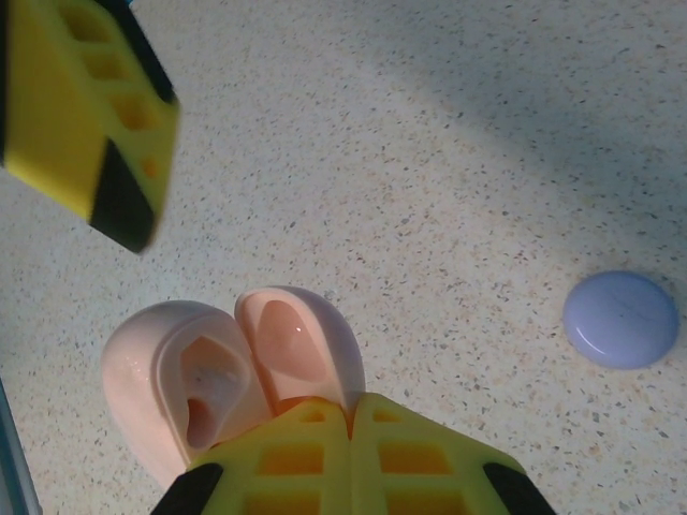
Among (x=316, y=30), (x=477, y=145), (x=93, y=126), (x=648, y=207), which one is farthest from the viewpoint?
(x=316, y=30)

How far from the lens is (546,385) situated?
0.223 m

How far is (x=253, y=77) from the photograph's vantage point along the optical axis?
37.6 cm

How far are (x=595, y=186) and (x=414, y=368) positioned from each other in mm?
150

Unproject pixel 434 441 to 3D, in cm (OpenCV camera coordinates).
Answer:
(1.5, 3.0, 7.0)

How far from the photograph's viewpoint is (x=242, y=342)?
9.6cm

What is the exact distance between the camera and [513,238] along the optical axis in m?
0.252

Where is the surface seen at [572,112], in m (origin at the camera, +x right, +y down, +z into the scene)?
(0.143, -0.094, 0.261)

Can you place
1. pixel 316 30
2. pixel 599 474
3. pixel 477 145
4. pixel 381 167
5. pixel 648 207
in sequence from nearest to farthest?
1. pixel 599 474
2. pixel 648 207
3. pixel 477 145
4. pixel 381 167
5. pixel 316 30

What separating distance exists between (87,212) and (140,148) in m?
0.025

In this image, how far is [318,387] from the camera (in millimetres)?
88

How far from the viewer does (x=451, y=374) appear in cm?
24.3

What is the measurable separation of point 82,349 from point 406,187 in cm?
30.4

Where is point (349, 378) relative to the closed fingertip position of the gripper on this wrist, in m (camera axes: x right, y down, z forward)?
(0.000, -0.011, -0.007)

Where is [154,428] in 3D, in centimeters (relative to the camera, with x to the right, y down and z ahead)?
(-3.8, 3.3, 8.3)

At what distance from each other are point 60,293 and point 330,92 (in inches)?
12.07

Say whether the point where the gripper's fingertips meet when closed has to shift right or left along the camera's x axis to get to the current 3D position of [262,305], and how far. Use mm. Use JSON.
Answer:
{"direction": "left", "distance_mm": 20}

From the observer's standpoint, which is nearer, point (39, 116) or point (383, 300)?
point (39, 116)

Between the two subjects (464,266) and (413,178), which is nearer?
(464,266)

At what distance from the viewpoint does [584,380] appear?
21.7cm

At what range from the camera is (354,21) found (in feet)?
1.152

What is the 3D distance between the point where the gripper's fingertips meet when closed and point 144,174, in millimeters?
73

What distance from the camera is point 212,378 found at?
0.092 m

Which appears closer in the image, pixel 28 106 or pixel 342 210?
pixel 28 106

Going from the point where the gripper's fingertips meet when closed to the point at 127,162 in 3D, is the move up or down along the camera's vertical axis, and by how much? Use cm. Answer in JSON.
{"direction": "up", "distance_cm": 5.7}

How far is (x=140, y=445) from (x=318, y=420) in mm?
39

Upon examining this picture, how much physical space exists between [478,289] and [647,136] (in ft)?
0.429
